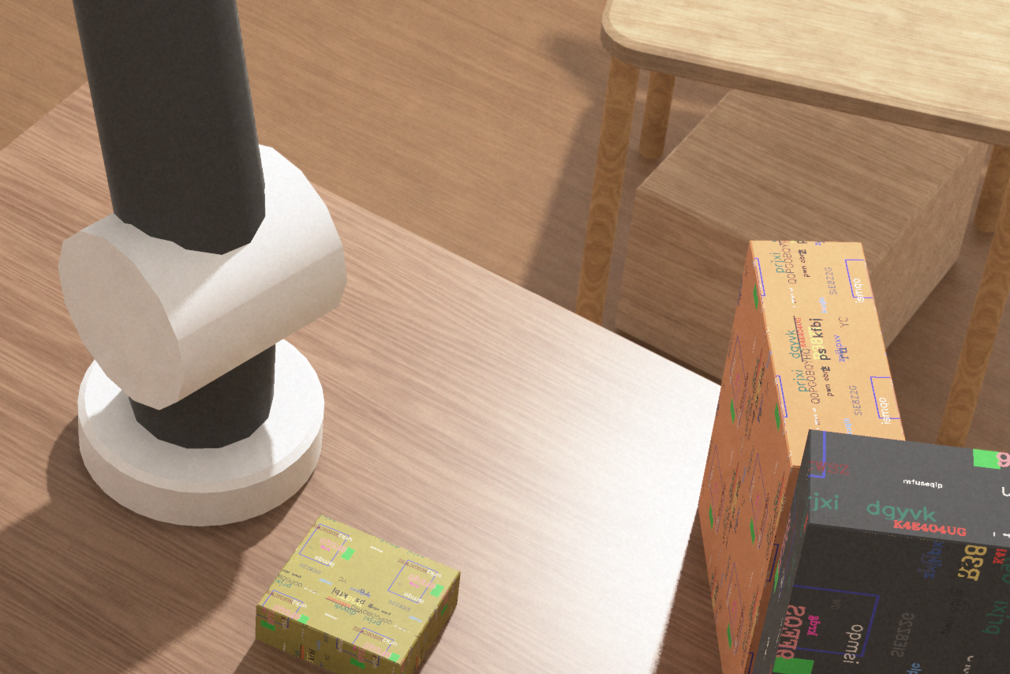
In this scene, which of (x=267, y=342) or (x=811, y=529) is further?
(x=267, y=342)

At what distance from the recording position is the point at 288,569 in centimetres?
149.4

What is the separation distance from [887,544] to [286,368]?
0.507 metres

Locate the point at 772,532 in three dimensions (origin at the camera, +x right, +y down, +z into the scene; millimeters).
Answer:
(130, 95, 1377)

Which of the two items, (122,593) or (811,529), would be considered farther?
(122,593)

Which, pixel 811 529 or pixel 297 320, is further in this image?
pixel 297 320

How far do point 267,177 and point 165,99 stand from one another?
0.104 m

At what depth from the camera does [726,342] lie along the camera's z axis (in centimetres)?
288.8

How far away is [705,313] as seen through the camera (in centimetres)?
288.0

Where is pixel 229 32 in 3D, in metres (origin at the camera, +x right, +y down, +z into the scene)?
(-0.137, -0.151, 1.405)

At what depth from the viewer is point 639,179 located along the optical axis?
3.143 metres

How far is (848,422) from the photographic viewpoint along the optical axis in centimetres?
136.0

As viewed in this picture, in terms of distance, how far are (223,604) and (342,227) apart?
30.6 centimetres

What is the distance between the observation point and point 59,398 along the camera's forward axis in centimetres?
160.7

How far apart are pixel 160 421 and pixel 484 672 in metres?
0.222

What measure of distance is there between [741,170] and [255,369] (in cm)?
140.4

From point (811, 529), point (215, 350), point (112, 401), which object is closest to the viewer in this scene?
point (811, 529)

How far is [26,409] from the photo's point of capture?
5.245 ft

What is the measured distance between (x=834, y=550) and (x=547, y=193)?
1953 mm

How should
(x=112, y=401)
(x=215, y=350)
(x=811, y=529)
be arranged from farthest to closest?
(x=112, y=401) → (x=215, y=350) → (x=811, y=529)

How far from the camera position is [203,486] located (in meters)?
1.524

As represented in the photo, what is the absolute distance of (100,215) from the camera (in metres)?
1.717

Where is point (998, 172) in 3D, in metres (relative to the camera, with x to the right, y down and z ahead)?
(0.534, -0.178, 3.068)
